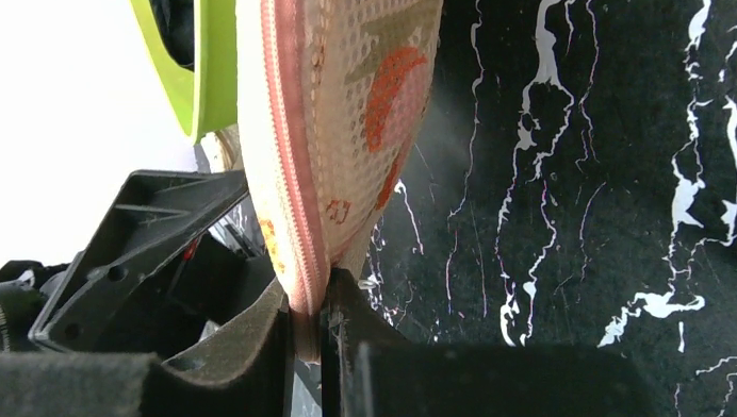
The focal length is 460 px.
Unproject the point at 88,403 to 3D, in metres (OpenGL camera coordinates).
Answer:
(-0.019, -0.013, -0.029)

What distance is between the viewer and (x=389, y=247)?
0.315m

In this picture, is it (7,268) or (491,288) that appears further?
(7,268)

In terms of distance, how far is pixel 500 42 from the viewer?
20.2 cm

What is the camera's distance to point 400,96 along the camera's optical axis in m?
0.134

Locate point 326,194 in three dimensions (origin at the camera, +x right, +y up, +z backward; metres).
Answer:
(-0.011, 0.003, -0.113)

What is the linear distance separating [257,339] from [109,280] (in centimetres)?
17.3

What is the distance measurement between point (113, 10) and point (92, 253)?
0.633 m

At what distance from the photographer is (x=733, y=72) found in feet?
0.449

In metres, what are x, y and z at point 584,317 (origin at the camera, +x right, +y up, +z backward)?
(0.089, -0.046, -0.196)

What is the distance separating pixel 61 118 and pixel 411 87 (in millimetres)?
778

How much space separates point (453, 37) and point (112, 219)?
0.198 meters

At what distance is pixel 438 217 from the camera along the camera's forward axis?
0.264m

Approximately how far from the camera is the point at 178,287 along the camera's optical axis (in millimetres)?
269

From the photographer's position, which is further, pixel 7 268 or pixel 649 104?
pixel 7 268

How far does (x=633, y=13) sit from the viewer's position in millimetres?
155

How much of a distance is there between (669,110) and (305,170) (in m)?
0.123

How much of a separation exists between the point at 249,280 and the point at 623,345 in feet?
0.692

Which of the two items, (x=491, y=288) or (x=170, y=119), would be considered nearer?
(x=491, y=288)

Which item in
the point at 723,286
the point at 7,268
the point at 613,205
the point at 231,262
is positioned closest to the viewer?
the point at 723,286

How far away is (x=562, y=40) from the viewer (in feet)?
0.583

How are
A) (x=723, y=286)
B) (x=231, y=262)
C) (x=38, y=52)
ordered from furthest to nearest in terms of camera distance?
(x=38, y=52) > (x=231, y=262) > (x=723, y=286)

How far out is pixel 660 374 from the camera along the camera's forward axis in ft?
0.567
